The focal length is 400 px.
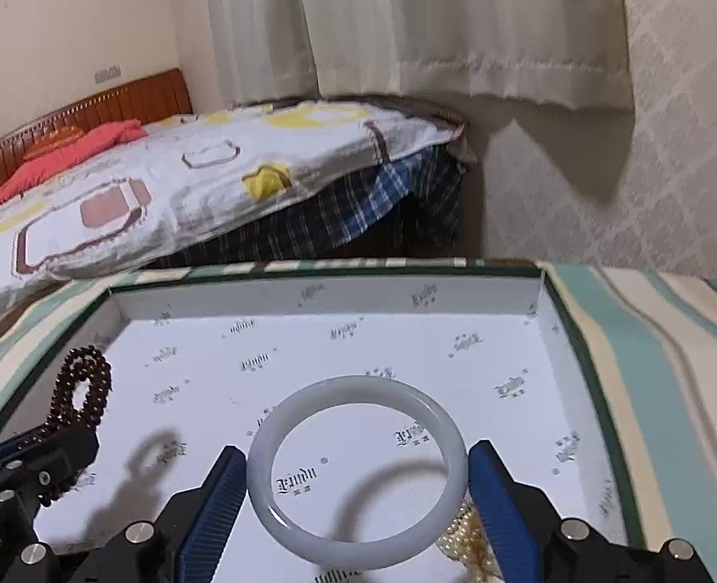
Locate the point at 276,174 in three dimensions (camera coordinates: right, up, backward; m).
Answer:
(-0.140, 0.205, -0.657)

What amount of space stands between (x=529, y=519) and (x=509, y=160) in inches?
33.16

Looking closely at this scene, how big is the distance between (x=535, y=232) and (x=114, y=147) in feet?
6.381

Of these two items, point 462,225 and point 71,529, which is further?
point 462,225

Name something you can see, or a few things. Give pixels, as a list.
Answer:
- pale white bangle (358, 531)
- gold chain (475, 547)

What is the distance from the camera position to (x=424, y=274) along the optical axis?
0.807 ft

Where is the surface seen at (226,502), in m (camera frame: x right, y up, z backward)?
(-0.035, -0.054, -0.089)

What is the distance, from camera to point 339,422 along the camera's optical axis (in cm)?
19.0

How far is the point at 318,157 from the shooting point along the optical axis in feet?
2.264

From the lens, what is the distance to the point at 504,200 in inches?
33.32

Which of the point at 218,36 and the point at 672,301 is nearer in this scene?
the point at 672,301

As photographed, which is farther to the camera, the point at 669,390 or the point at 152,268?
the point at 152,268

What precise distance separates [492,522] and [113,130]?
2274 millimetres

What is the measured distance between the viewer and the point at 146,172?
67.3 centimetres

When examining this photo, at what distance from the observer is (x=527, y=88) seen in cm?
60.7

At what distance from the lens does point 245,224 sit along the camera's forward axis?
25.45 inches

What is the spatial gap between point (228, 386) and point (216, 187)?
0.500 m

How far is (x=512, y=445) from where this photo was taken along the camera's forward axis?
166 mm
